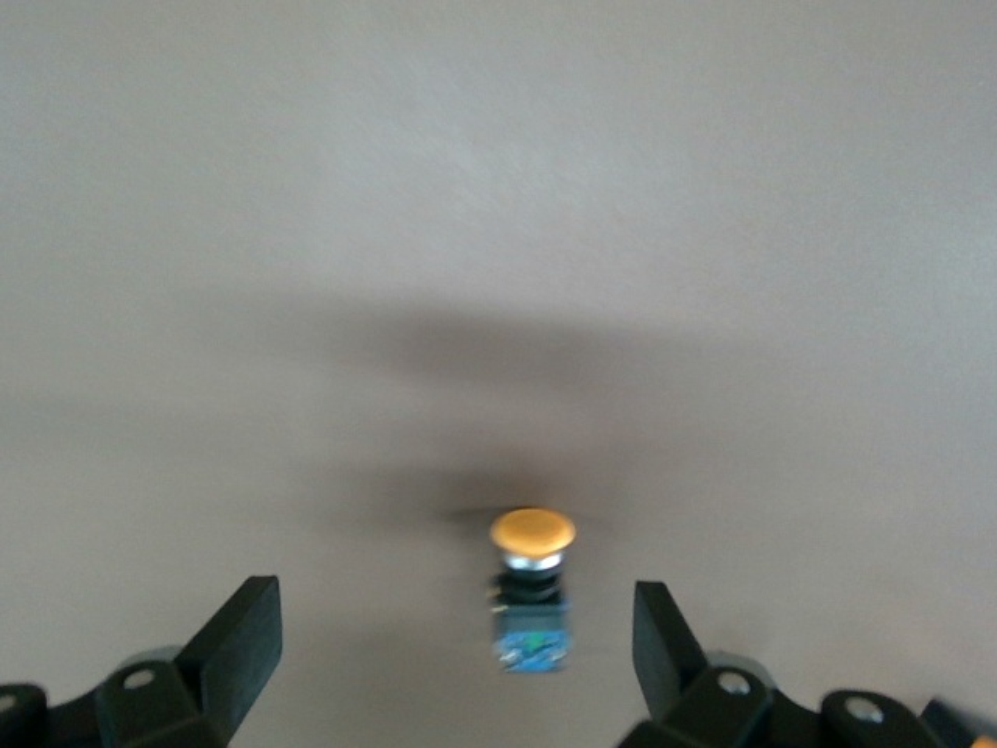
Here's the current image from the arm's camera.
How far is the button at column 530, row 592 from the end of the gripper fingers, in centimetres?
14.4 cm
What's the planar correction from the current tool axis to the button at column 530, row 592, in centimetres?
right: 2.6 cm, down: 6.2 cm
